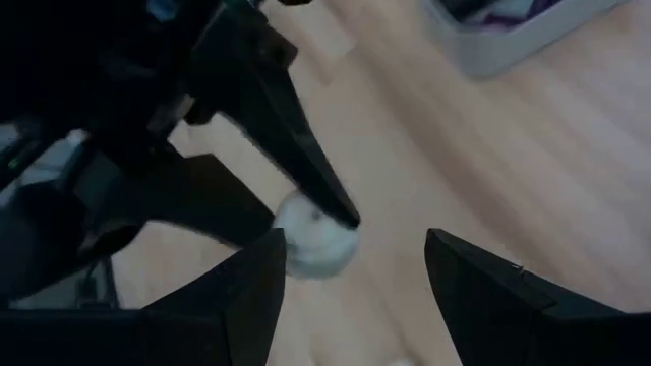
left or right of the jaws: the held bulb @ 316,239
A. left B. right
A.
